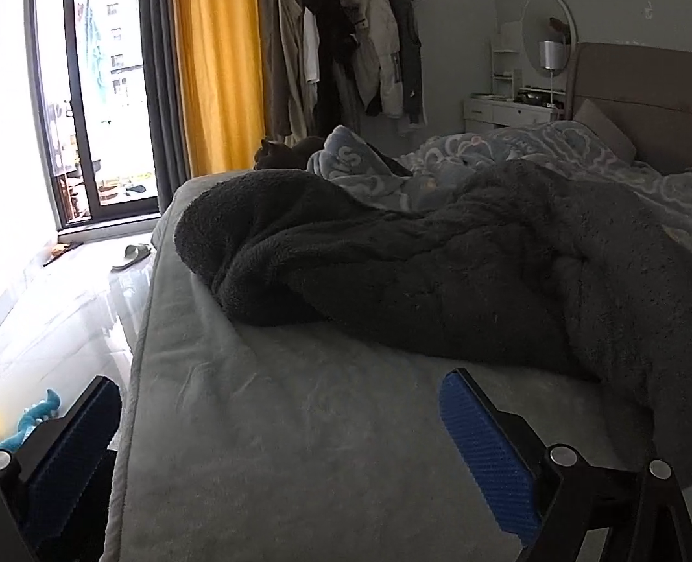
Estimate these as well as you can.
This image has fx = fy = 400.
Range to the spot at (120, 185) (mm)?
roughly 2169 mm
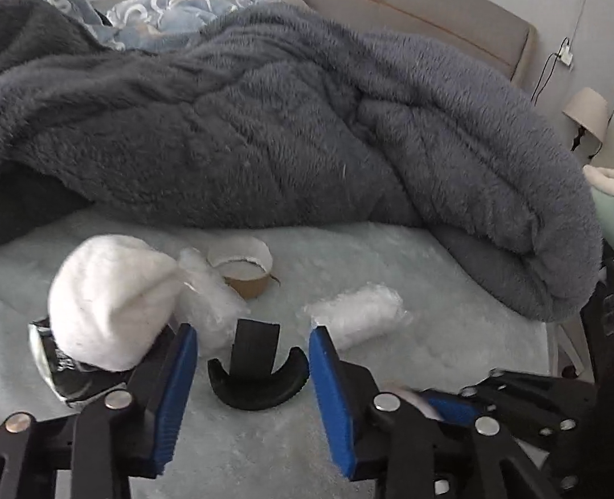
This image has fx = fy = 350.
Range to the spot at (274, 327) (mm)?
roughly 160 mm
